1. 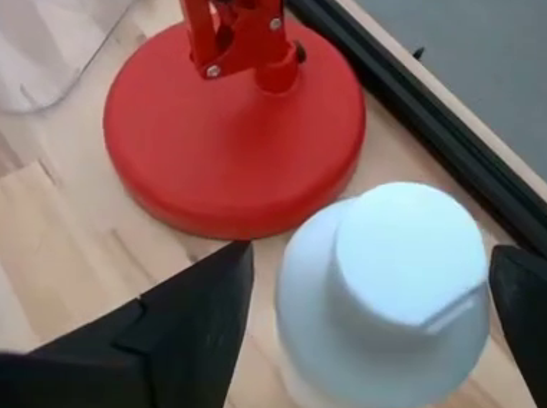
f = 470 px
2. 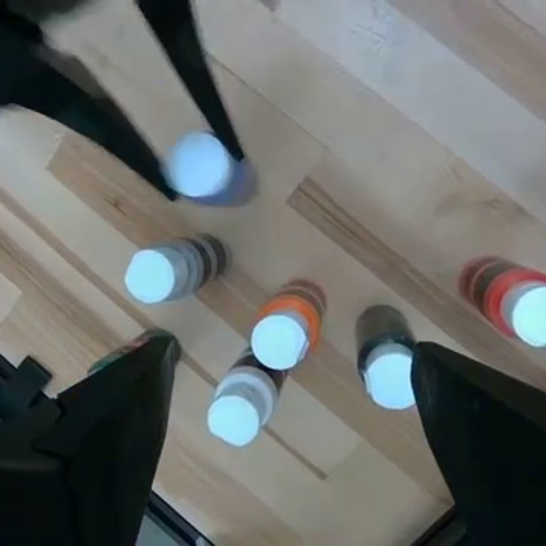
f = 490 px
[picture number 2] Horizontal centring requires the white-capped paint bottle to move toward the right.
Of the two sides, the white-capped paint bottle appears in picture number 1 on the right.
